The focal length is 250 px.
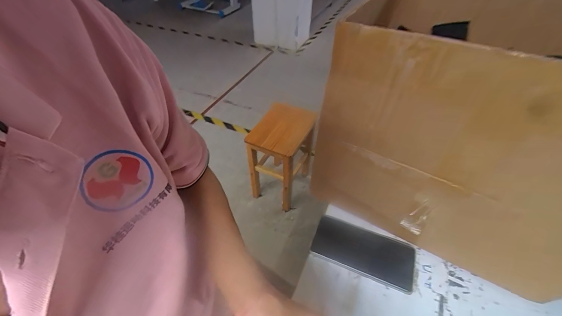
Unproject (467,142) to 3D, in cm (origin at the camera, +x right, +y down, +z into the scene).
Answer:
(20.9, -1.8, 27.5)

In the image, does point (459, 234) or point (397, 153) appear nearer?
point (397, 153)

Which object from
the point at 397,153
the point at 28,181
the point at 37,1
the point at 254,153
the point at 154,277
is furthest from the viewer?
the point at 254,153

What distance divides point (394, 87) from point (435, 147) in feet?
0.298

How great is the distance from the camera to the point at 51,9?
14.6 centimetres

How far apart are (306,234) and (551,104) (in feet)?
3.676

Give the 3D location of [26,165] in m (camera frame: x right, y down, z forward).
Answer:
(-0.119, 0.003, 0.115)

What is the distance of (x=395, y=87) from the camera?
10.68 inches

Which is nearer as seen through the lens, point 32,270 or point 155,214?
point 32,270

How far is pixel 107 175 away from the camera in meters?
0.175

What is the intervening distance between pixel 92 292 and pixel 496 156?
39.0 cm

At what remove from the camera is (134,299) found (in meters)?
0.195

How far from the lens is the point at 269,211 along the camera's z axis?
1421 millimetres

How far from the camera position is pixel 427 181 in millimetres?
322

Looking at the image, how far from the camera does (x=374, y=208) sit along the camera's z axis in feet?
1.337

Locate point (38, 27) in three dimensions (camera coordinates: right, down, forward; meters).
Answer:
(-0.139, -0.075, 0.141)

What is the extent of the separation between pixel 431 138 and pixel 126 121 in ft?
1.016

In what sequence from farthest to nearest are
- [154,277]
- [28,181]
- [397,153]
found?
[397,153], [154,277], [28,181]

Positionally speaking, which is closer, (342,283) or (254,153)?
(342,283)

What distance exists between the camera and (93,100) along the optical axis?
159 millimetres

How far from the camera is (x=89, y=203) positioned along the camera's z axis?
0.552 ft

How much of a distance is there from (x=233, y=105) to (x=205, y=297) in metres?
2.148

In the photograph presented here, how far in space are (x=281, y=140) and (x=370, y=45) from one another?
0.835m
